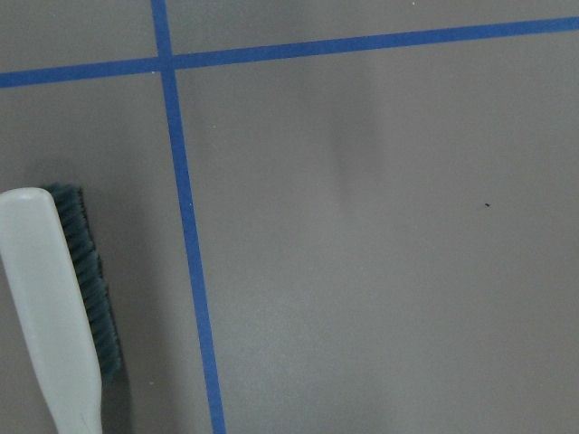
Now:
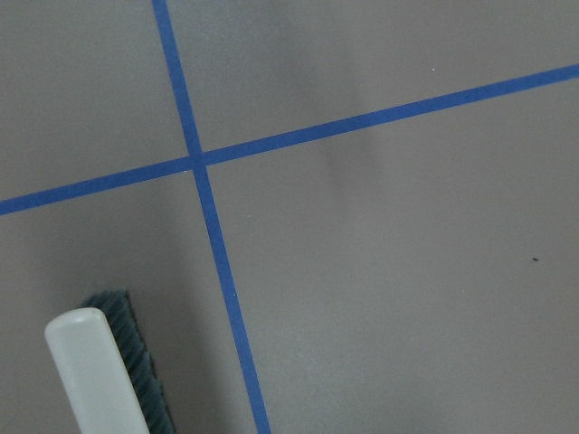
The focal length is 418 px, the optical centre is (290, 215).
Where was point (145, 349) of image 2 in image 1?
[93, 248]
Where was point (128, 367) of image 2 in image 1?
[74, 257]
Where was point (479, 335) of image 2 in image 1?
[425, 272]
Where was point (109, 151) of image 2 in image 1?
[76, 41]
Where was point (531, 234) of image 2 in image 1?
[487, 180]
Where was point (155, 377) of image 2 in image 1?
[101, 277]
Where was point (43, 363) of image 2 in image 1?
out of view
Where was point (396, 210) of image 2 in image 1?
[361, 139]
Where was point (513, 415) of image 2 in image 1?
[448, 352]
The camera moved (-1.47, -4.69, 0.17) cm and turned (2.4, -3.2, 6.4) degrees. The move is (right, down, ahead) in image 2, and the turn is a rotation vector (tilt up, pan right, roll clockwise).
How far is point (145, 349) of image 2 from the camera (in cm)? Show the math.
In image 1: (93, 248)
Lens distortion: small
Corrected for the turn = (93, 248) rotated by (-2.4, 3.2, -6.4) degrees = (126, 285)
Shift in y = 285 − 349 = -64 px
Pixels from centre = 285 − 215 = 70 px
Depth = (focal length × move down − pixels from centre × move ahead) / shift = (418 × (-4.69) − 70 × 0.17) / (-64) = (-1960.42 − 11.9) / (-64) = -1972.32 / (-64) = 30.8 cm
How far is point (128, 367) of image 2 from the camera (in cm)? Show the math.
In image 1: (74, 257)
Lens distortion: small
Corrected for the turn = (74, 257) rotated by (-2.4, 3.2, -6.4) degrees = (108, 296)
Shift in y = 296 − 367 = -71 px
Pixels from centre = 296 − 215 = 81 px
Depth = (focal length × move down − pixels from centre × move ahead) / shift = (418 × (-4.69) − 81 × 0.17) / (-71) = (-1960.42 − 13.77) / (-71) = -1974.19 / (-71) = 27.8 cm
